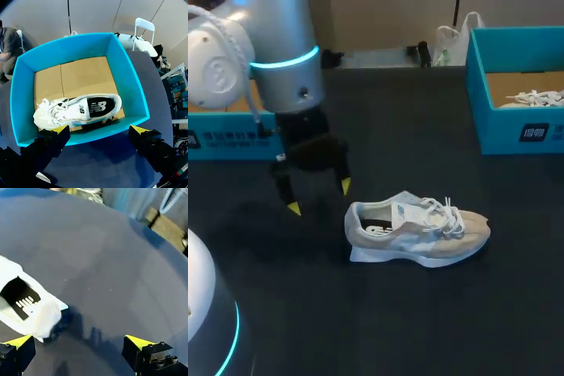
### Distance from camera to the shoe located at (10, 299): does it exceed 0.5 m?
no

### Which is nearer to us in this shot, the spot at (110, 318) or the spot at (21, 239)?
spot at (110, 318)

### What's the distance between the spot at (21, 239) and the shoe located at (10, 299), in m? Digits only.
0.189

